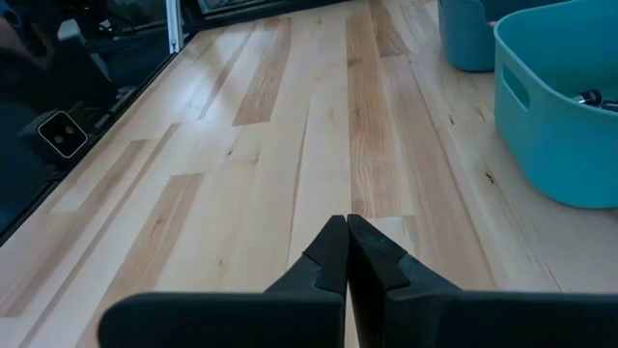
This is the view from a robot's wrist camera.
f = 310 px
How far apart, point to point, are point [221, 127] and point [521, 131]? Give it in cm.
28.9 cm
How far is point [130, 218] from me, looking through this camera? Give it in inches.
10.8 in
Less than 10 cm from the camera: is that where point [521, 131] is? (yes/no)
no
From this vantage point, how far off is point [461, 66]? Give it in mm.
335 mm
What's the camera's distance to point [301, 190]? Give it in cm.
25.7 cm
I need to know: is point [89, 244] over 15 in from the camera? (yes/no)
no
